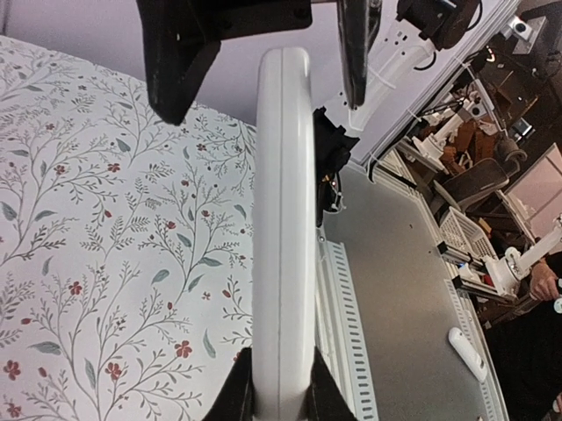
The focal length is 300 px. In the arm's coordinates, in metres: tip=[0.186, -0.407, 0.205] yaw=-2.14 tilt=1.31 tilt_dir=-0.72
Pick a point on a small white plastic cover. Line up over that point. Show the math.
Small white plastic cover: pixel (284, 274)
Going straight down, the gripper lands at: (164, 410)
Offset right in the image ≈ -0.019 m (as if seen from straight overhead; perspective puts the point's pixel right of the landing spot)
Offset up in the image ≈ 0.009 m
Image right, in the arm's axes = (cos(yaw), sin(yaw)) = (cos(-2.14), sin(-2.14)) = (-0.539, -0.842)
Image up, in the arm's axes = (-sin(yaw), cos(yaw)) = (0.842, -0.539)
Move = offset right × image right + offset up × image up = -0.019 × (-0.539, -0.842) + 0.009 × (0.842, -0.539) = (0.018, 0.011) m
Target = tip + move = (0.186, -0.407) + (0.018, 0.011) = (0.204, -0.396) m
Length of the move = √(0.018² + 0.011²) = 0.021 m
Lined up before the move (within 0.02 m)? 0.021 ≥ 0.02, so no
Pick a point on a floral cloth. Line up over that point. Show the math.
Floral cloth: pixel (126, 212)
Going straight down, the gripper lands at: (164, 410)
Offset right in the image ≈ -0.097 m
Offset up in the image ≈ 0.204 m
Image right, in the arm's axes = (cos(yaw), sin(yaw)) = (cos(-2.14), sin(-2.14)) = (-0.539, -0.842)
Image up, in the arm's axes = (-sin(yaw), cos(yaw)) = (0.842, -0.539)
Move = offset right × image right + offset up × image up = -0.097 × (-0.539, -0.842) + 0.204 × (0.842, -0.539) = (0.224, -0.028) m
Target = tip + move = (0.186, -0.407) + (0.224, -0.028) = (0.410, -0.435) m
Length of the move = √(0.224² + (-0.028)²) = 0.226 m
Lined up before the move (within 0.02 m)? 0.226 ≥ 0.02, so no
